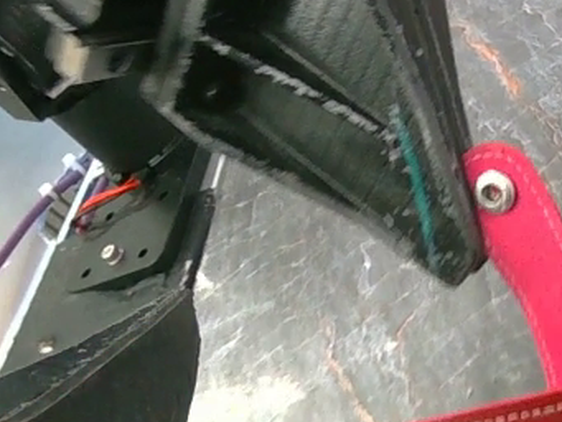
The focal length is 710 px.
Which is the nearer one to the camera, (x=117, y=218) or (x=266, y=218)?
(x=266, y=218)

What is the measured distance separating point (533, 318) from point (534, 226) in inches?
0.80

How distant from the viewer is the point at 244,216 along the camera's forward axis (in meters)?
0.359

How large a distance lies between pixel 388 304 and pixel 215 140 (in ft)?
0.393

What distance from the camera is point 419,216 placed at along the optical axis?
160 mm

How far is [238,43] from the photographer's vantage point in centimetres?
16.5

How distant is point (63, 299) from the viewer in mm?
396

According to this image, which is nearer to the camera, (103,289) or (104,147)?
(103,289)

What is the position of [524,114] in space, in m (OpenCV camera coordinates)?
(0.101, -0.040, 0.283)

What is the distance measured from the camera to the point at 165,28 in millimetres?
166

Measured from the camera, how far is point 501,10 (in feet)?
1.112

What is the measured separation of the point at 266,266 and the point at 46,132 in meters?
0.325

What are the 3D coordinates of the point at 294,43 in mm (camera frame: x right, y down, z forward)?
(4, -38, 165)

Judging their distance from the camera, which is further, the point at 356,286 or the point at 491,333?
the point at 356,286

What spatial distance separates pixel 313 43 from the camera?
16.2 centimetres

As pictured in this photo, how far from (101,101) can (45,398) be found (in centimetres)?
31.3

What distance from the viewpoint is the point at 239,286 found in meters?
0.327

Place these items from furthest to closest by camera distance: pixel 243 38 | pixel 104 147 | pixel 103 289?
pixel 104 147 → pixel 103 289 → pixel 243 38

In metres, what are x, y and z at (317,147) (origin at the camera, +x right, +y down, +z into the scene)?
(0.009, -0.015, 0.171)

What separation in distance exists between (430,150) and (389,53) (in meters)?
0.023

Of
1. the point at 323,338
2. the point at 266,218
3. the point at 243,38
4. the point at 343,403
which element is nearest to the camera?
the point at 243,38

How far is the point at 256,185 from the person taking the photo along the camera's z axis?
0.370m
